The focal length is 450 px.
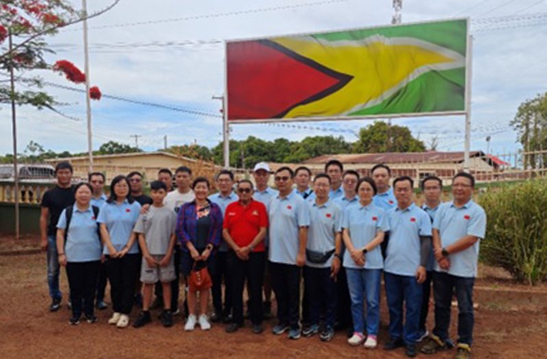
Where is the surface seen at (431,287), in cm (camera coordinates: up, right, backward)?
(-130, 190, -546)

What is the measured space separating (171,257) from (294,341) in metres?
1.54

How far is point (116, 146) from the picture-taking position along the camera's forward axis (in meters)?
49.0

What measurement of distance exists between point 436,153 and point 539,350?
95.2 ft

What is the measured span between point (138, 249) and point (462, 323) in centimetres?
329

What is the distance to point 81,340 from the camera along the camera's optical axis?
14.7 feet

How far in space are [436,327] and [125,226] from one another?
10.7 ft

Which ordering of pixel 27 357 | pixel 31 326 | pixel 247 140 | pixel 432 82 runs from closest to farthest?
1. pixel 27 357
2. pixel 31 326
3. pixel 432 82
4. pixel 247 140

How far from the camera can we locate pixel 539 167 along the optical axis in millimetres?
8195

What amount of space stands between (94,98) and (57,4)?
632cm

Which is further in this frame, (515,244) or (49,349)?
(515,244)

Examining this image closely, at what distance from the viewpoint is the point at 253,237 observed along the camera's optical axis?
4.54 metres

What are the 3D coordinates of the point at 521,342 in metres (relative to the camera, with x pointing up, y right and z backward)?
(-1.59, 2.42, -4.43)

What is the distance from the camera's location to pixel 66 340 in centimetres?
450

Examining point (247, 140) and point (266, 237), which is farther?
point (247, 140)

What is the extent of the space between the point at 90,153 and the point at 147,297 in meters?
12.7

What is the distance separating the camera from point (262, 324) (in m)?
4.80

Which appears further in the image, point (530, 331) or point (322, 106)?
point (322, 106)

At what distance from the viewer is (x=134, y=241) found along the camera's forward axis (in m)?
4.86

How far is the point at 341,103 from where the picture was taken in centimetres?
810

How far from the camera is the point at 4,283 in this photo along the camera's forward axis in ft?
22.5

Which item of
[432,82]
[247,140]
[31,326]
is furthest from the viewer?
[247,140]

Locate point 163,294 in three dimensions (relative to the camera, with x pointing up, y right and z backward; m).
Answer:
(-1.25, -1.20, -4.96)
